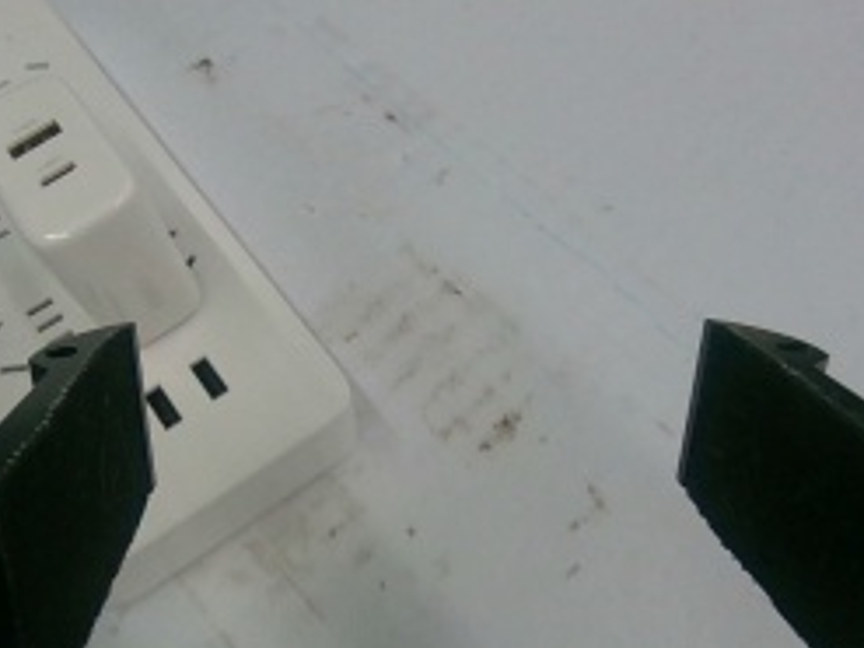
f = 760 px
> Jaw opening for the charger?
2.6 centimeters
> Depth of the charger from the viewer?
16.0 centimeters
